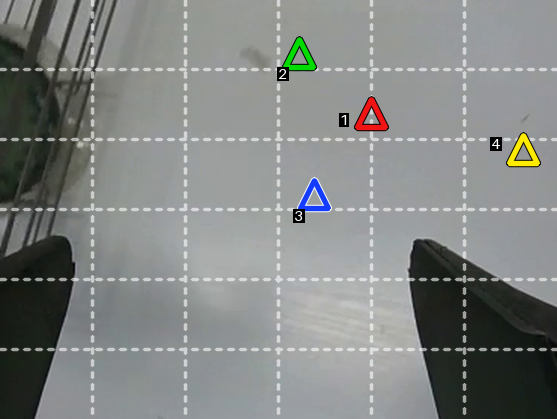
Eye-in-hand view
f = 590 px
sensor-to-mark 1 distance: 414 mm
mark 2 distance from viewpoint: 449 mm
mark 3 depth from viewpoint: 414 mm
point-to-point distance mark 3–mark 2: 115 mm
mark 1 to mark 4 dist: 102 mm
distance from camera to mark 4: 370 mm
